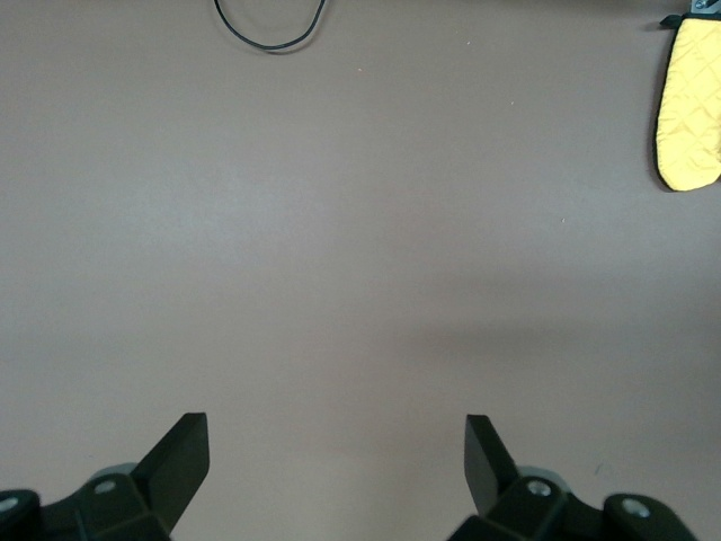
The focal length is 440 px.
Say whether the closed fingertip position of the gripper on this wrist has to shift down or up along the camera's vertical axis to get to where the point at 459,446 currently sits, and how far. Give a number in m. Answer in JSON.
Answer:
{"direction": "down", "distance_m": 0.195}

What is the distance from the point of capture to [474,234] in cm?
62.8

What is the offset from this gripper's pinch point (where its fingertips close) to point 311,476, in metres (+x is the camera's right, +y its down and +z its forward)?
(-0.069, 0.241, 0.492)

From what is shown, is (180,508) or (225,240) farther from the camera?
(225,240)

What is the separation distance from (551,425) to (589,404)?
2.56 inches

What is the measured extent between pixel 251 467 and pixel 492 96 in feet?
2.125

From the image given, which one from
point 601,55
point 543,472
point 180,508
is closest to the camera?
point 180,508

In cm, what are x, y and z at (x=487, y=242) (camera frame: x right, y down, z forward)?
(17.7, -4.7, 62.9)

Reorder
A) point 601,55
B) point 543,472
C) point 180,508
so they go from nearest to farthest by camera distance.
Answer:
point 180,508 → point 601,55 → point 543,472

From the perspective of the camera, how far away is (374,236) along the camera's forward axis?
2.061 ft

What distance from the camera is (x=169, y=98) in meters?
0.616

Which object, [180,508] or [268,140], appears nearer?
[180,508]

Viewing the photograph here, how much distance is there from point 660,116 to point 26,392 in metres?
1.004

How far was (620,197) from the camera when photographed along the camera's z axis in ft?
2.045

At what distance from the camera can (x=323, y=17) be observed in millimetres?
607

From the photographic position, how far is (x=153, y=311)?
63.8 centimetres

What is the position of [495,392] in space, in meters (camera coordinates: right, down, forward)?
(0.194, 0.174, 0.645)

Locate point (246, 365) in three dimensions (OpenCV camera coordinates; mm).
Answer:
(-174, 133, 644)

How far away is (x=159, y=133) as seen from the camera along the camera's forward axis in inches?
24.37

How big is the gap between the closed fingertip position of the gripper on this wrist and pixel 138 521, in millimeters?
86

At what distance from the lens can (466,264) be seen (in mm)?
631

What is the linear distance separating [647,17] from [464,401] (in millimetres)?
601

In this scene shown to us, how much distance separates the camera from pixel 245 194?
2.050 ft

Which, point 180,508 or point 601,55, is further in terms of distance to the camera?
point 601,55

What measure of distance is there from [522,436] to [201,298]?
51.8cm

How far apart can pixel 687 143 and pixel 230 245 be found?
659 millimetres

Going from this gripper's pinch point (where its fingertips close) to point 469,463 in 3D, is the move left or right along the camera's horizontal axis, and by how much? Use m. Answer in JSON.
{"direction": "right", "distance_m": 0.045}
